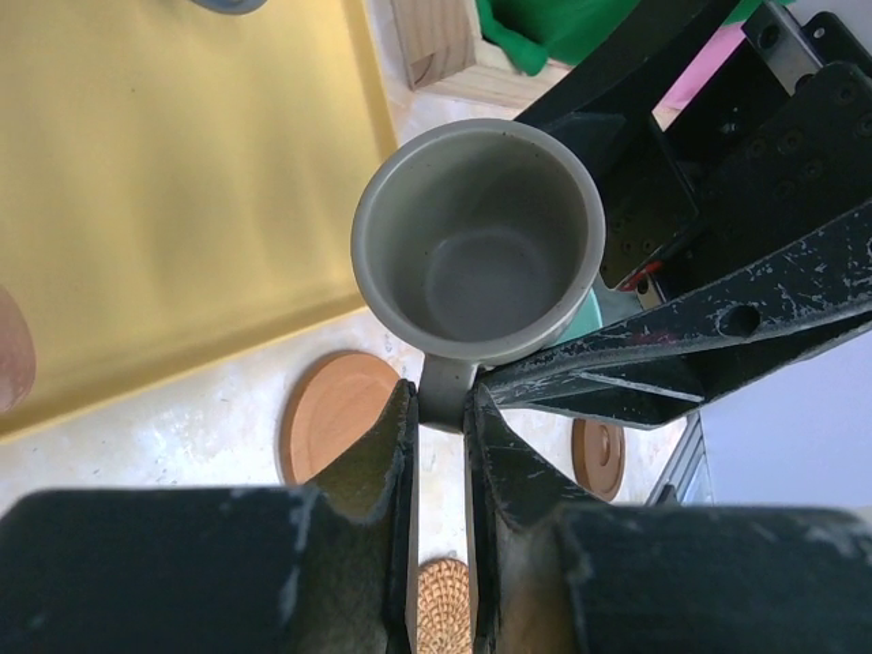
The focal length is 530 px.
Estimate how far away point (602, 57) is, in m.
0.163
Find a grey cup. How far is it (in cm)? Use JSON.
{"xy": [480, 228], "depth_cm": 17.2}
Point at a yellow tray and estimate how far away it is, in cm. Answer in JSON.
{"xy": [192, 150], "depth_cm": 22.1}
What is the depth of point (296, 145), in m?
0.264
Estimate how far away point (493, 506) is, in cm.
6.9
